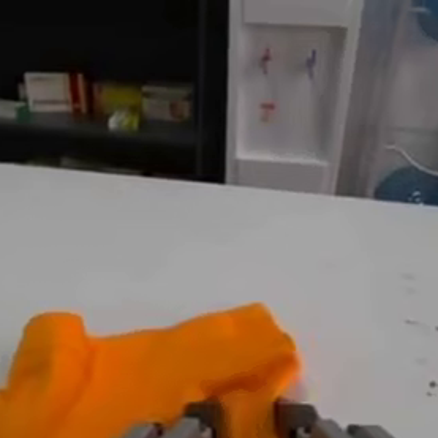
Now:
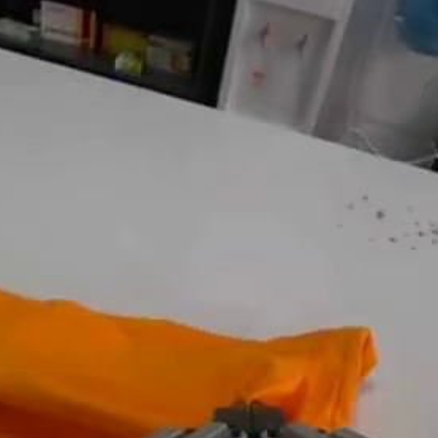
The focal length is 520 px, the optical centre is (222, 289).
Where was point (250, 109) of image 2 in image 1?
[263, 147]
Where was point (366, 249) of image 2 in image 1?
out of view
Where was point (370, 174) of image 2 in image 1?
out of view
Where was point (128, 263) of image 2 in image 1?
out of view
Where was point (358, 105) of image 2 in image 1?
[387, 116]
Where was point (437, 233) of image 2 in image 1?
out of view
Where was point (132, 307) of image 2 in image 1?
out of view
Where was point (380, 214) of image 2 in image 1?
out of view
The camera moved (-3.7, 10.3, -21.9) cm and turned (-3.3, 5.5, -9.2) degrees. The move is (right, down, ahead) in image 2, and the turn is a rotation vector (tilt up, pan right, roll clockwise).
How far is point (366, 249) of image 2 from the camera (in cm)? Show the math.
Match in image 1: out of view, so can't triangulate
Depth ≈ 44.8 cm
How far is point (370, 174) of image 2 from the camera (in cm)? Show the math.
Match in image 1: out of view, so can't triangulate
Depth ≈ 57.1 cm
